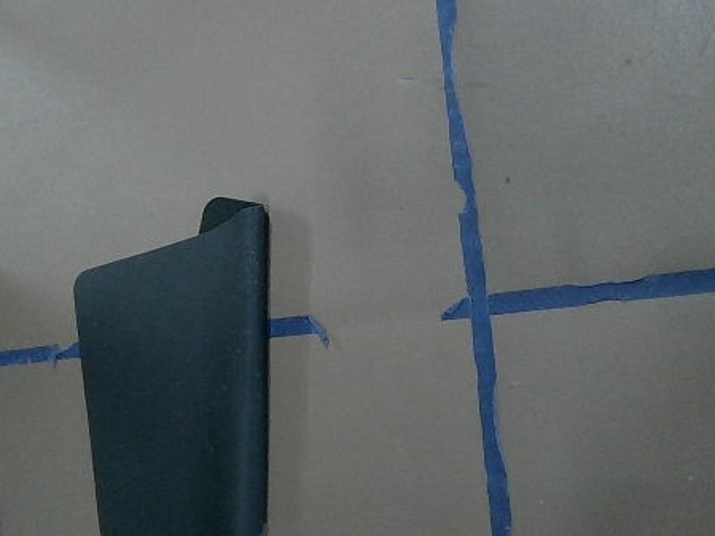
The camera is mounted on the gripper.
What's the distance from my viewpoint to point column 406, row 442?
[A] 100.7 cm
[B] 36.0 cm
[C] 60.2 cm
[B] 36.0 cm
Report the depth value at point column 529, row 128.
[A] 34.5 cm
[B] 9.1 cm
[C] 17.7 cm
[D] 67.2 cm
[A] 34.5 cm
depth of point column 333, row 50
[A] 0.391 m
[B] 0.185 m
[A] 0.391 m
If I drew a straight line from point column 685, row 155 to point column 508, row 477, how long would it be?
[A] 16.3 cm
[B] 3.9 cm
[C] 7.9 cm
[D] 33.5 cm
[A] 16.3 cm
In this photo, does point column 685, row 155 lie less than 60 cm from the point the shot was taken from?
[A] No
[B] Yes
[B] Yes
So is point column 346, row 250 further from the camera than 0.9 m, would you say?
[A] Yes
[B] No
[B] No
